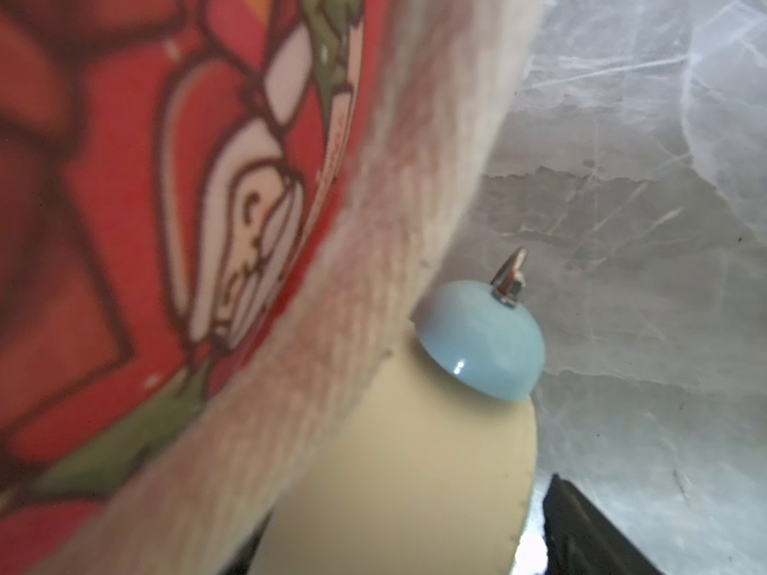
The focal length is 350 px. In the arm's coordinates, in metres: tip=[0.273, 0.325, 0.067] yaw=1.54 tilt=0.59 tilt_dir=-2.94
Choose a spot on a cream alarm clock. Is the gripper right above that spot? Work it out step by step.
Cream alarm clock: at (407, 481)
Spot straight below the gripper: (392, 506)
Offset right in the picture ≈ 0.007 m
Offset up in the picture ≈ 0.014 m
Picture right, in the arm's axes = (cos(yaw), sin(yaw)) = (cos(1.54), sin(1.54)) = (0.031, 1.000)
Picture up, in the arm's axes = (-sin(yaw), cos(yaw)) = (-1.000, 0.031)
Move = offset right × picture right + offset up × picture up = 0.007 × (0.031, 1.000) + 0.014 × (-1.000, 0.031) = (-0.014, 0.007) m
New position = tip + move = (0.273, 0.325) + (-0.014, 0.007) = (0.259, 0.332) m
Distance to move = √((-0.014)² + 0.007²) = 0.016 m
Lined up (within 0.02 m)? 0.016 < 0.02, so yes
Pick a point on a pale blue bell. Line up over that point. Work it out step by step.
Pale blue bell: at (482, 346)
Spot straight below the gripper: (392, 506)
Offset right in the picture ≈ 0.023 m
Offset up in the picture ≈ 0.040 m
Picture right, in the arm's axes = (cos(yaw), sin(yaw)) = (cos(1.54), sin(1.54)) = (0.031, 1.000)
Picture up, in the arm's axes = (-sin(yaw), cos(yaw)) = (-1.000, 0.031)
Move = offset right × picture right + offset up × picture up = 0.023 × (0.031, 1.000) + 0.040 × (-1.000, 0.031) = (-0.039, 0.024) m
New position = tip + move = (0.273, 0.325) + (-0.039, 0.024) = (0.234, 0.349) m
Distance to move = √((-0.039)² + 0.024²) = 0.046 m
Lined up to begin with (within 0.02 m)? 0.046 ≥ 0.02, so no
